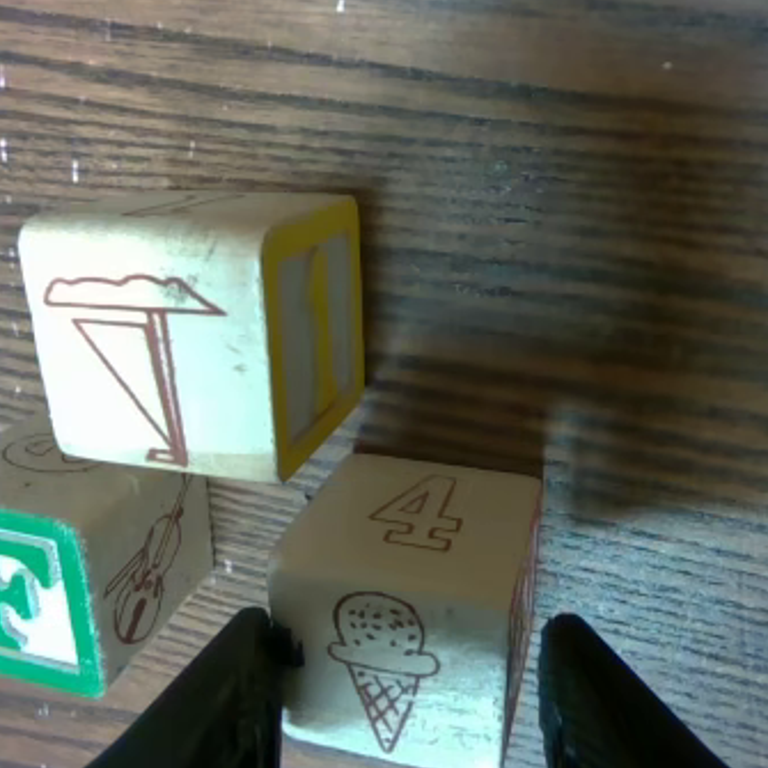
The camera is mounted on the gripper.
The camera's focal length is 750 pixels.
- sideways offset of the green-faced cube from fingertips: Left 49 millimeters
- tool-frame up/down offset to the green-faced cube: Up 12 millimeters
